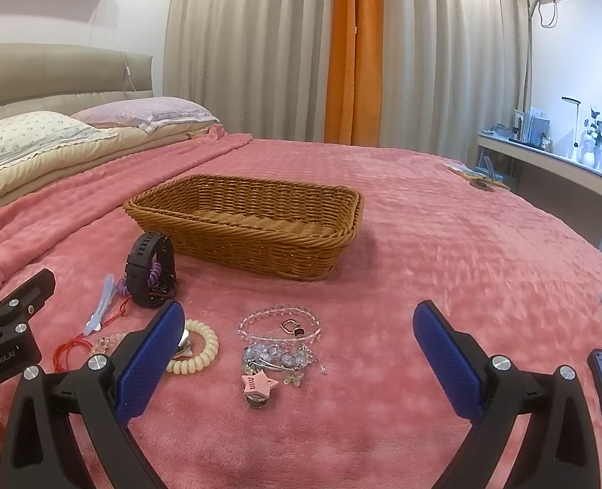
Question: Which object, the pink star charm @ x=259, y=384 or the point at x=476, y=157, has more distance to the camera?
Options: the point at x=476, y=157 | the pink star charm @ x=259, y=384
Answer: the point at x=476, y=157

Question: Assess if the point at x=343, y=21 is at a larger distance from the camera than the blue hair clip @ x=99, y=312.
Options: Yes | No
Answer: Yes

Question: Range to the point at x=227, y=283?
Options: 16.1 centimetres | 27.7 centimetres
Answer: 27.7 centimetres

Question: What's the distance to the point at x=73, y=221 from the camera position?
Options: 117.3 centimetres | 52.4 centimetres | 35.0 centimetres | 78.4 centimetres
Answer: 35.0 centimetres

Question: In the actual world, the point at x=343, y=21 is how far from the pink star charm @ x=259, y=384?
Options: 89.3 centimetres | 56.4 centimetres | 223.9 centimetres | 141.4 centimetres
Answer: 223.9 centimetres

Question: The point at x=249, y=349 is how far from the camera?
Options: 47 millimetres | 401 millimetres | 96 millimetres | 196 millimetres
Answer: 196 millimetres

